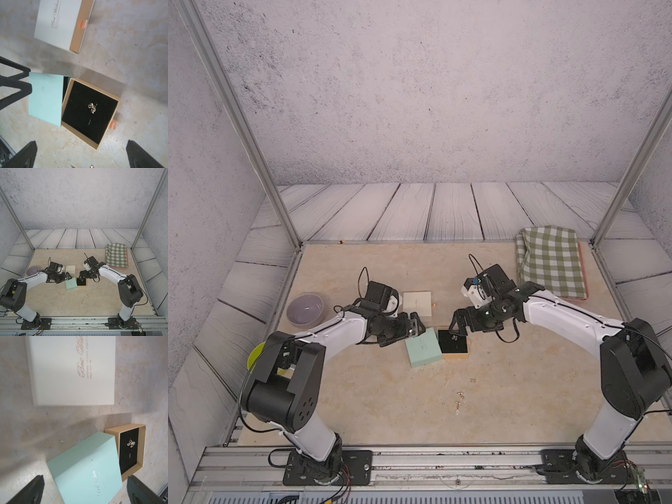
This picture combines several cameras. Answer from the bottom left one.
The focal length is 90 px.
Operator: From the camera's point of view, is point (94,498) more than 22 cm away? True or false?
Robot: false
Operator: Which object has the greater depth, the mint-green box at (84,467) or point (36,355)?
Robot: mint-green box at (84,467)
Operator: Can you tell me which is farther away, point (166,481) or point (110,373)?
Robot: point (166,481)
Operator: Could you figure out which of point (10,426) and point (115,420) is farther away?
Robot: point (115,420)
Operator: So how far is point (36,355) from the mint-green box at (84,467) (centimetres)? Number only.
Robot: 10.7
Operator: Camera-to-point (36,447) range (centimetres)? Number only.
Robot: 10.8
